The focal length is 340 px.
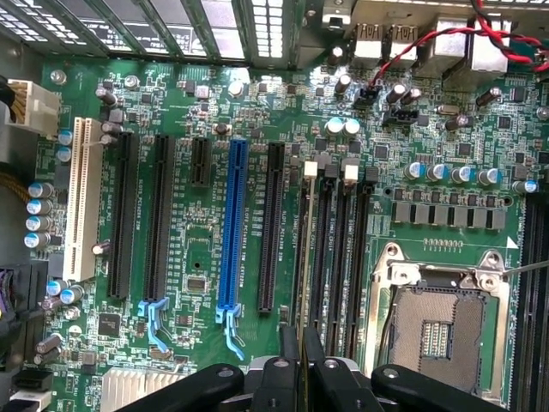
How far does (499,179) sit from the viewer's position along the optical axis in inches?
7.10

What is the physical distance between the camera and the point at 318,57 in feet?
0.618

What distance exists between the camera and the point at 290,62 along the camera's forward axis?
0.181 metres

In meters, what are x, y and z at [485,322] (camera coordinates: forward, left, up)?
(0.186, -0.118, -0.063)

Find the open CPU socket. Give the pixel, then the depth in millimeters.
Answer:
(443, 330), 186 millimeters

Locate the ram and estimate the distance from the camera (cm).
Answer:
(300, 257), 18.8 cm

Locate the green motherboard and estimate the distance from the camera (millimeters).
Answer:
(455, 138), 187 millimeters

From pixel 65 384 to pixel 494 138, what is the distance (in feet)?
0.917

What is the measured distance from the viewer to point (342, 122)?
0.188 metres

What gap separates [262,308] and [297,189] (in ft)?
0.223

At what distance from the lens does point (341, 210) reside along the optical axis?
0.186 metres

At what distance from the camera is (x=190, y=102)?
0.623 ft

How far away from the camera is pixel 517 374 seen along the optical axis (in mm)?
187

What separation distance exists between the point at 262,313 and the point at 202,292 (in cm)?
3.6

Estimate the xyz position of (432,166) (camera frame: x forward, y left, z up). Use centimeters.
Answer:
(18.3, -8.7, 2.3)

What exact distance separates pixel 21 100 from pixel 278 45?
128mm

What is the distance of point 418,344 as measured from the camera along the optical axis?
186mm
